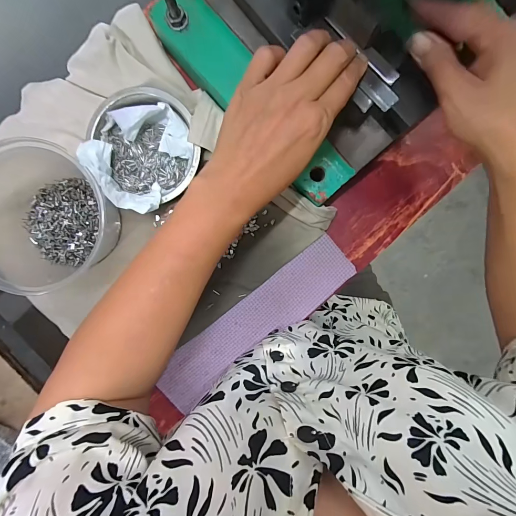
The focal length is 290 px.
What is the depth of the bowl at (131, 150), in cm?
32.7
